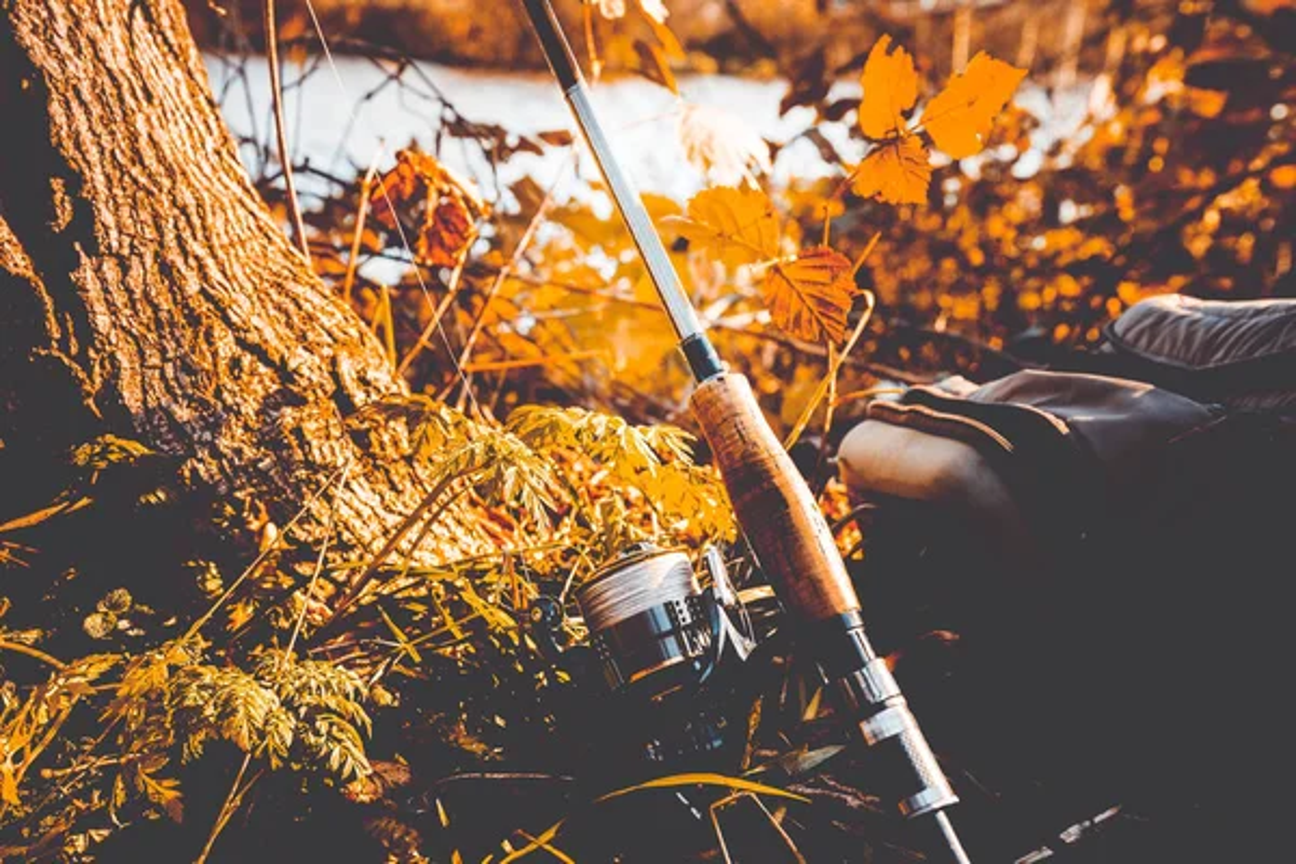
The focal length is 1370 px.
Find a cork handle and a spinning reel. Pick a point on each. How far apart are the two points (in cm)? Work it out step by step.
Cork handle: at (774, 502), depth ≈ 64.7 cm
Spinning reel: at (657, 655), depth ≈ 62.5 cm
Difference in the image plane ≈ 8.8 cm
Depth difference = 64.7 - 62.5 = 2.2 cm
Distance = sqrt(difference in the image plane^2 + depth difference^2) = sqrt(8.8^2 + 2.2^2) = 9.1 cm
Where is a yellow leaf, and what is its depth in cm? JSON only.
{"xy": [970, 104], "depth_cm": 70.2}
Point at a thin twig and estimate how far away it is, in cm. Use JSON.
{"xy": [839, 357], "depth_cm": 79.8}
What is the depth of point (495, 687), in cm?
68.5
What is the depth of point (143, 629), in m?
0.669
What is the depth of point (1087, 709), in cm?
70.3
